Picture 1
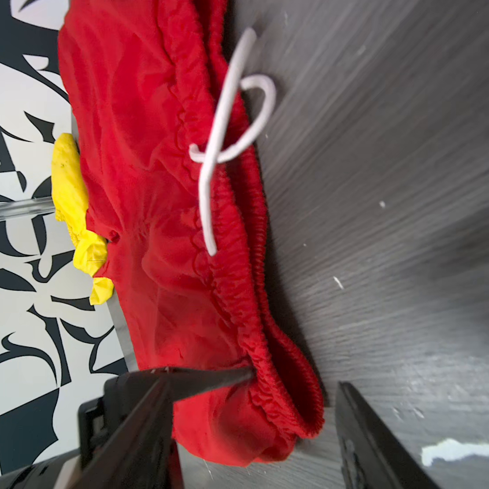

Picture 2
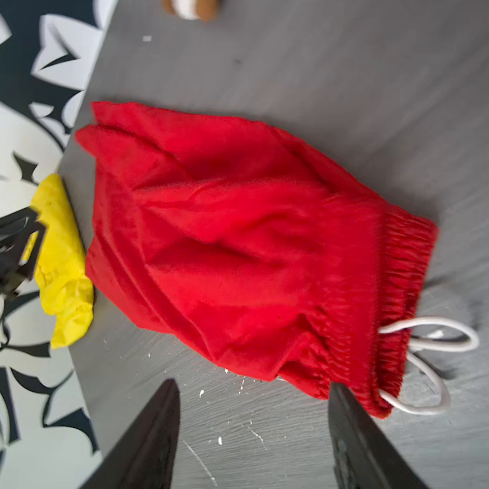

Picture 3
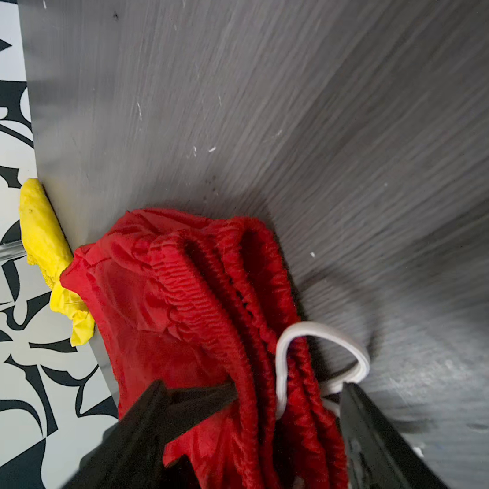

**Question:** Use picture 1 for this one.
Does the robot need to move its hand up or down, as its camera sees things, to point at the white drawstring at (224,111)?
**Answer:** Up.

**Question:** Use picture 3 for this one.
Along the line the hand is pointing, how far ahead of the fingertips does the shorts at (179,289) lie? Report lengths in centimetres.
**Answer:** Roughly 6.4 cm.

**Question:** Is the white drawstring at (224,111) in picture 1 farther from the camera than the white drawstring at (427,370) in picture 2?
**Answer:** No.

